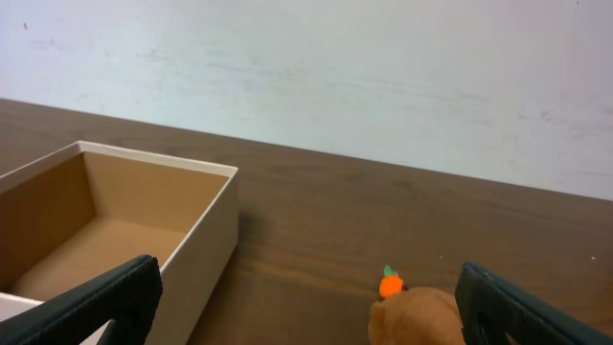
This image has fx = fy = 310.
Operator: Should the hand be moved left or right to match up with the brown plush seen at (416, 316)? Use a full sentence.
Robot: Aligning the TCP with the brown plush seen at (416, 316) requires a shift to the right.
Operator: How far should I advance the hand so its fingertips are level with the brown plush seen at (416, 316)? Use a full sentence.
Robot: In the gripper's forward direction, the gap from the tips to the brown plush seen at (416, 316) measures 8.3 centimetres.
